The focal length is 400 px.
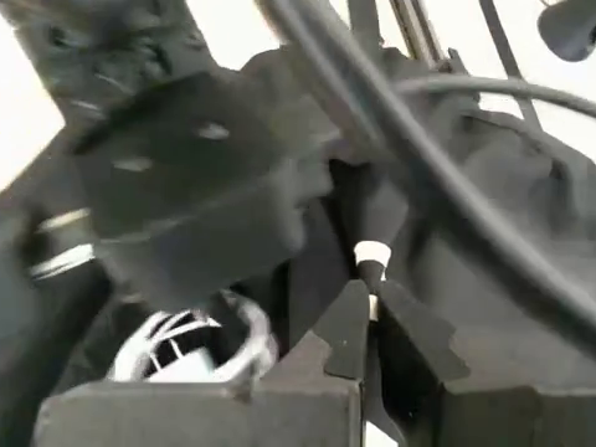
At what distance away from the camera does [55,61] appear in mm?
120

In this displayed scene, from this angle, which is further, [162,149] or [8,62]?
[8,62]

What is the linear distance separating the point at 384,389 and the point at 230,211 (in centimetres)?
5.4

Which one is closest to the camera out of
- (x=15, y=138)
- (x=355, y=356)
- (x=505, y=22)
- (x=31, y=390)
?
(x=355, y=356)

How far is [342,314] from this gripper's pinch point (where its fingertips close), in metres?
0.03

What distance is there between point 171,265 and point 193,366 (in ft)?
0.47

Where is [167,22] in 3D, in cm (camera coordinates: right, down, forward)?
(-3.9, -6.0, 12.5)

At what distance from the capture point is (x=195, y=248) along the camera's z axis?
10.3 centimetres

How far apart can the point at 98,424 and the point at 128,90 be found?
0.11 meters

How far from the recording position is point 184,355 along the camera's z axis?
0.23 meters

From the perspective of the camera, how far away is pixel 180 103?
0.12m

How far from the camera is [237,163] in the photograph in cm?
10.1

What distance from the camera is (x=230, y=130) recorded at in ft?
0.35

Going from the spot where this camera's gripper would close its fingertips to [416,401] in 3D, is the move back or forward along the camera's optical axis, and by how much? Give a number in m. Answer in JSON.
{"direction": "back", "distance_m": 0.041}

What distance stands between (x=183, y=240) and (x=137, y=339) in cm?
14.8

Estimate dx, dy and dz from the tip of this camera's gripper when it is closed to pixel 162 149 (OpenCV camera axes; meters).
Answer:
(-0.055, -0.038, 0.001)

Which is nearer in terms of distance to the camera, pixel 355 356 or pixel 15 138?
pixel 355 356

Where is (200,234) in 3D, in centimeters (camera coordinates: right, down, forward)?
(-2.4, 0.3, 10.1)

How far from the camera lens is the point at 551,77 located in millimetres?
1509

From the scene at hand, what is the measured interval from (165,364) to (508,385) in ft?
0.70

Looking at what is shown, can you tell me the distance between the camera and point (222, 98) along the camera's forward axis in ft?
0.38

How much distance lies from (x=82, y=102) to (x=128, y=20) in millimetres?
28

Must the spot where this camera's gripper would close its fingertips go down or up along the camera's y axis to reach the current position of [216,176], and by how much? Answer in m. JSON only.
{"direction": "up", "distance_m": 0.030}

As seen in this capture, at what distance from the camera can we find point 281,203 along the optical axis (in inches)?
4.09

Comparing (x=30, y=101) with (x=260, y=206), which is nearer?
(x=260, y=206)

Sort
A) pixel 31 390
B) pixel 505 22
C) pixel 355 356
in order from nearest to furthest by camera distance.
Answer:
pixel 355 356, pixel 31 390, pixel 505 22

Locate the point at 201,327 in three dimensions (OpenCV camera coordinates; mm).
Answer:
(-55, 60, 237)
